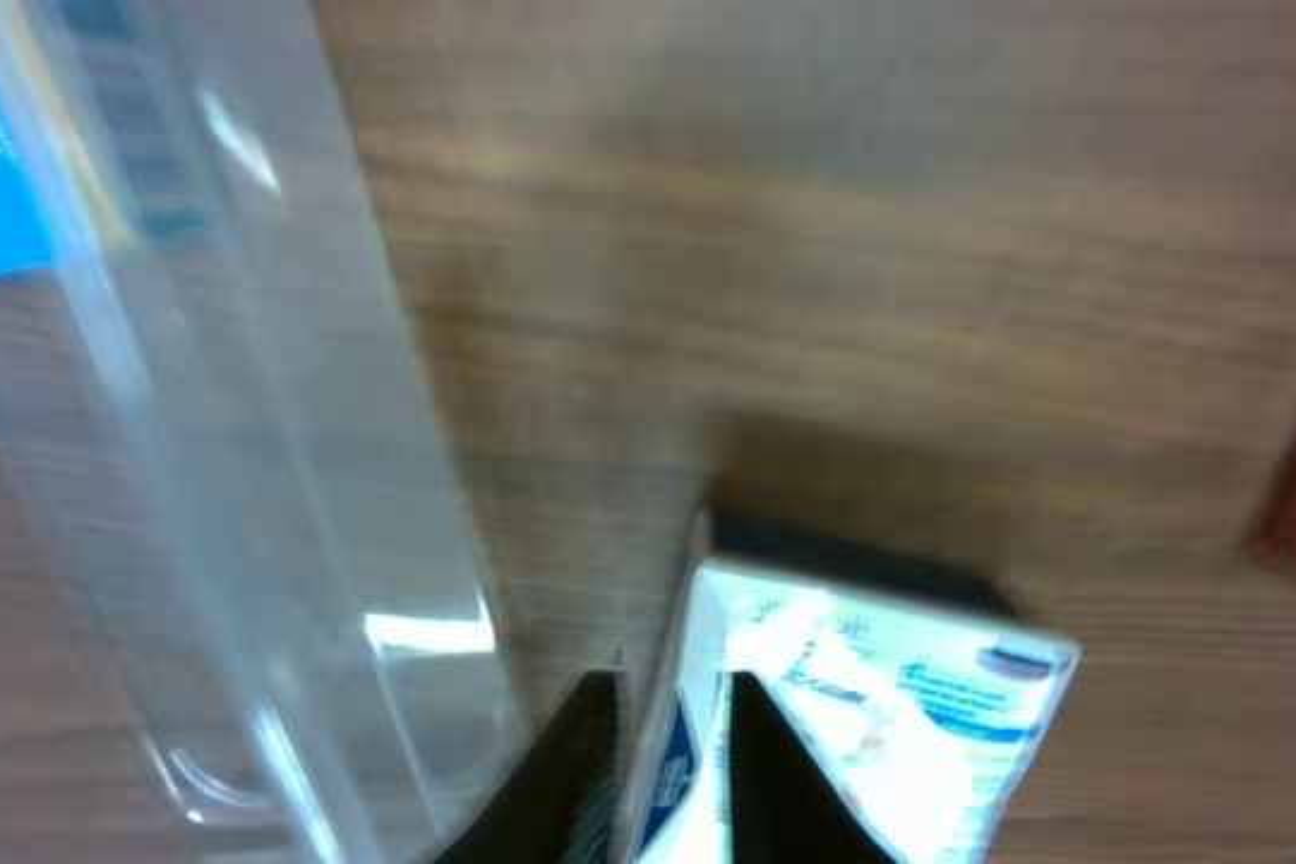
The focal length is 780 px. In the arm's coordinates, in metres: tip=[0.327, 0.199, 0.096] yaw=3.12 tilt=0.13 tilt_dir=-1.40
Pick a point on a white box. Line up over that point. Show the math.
White box: pixel (906, 685)
Going straight down, the gripper lands at: (670, 447)
Error right in the image: about 0.051 m
Error up in the image: about -0.039 m
Image right, in the arm's axes = (cos(yaw), sin(yaw)) = (cos(3.12), sin(3.12)) = (-1.000, 0.022)
Image up, in the arm's axes = (-sin(yaw), cos(yaw)) = (-0.022, -1.000)
Move = error right * image right + error up * image up = 0.051 * (-1.000, 0.022) + (-0.039) * (-0.022, -1.000) = (-0.050, 0.040) m
Target = tip + move = (0.327, 0.199) + (-0.050, 0.040) = (0.277, 0.239) m
Length of the move = sqrt((-0.050)^2 + 0.040^2) = 0.064 m
Lined up before the move (within 0.02 m)? 0.064 >= 0.02, so no
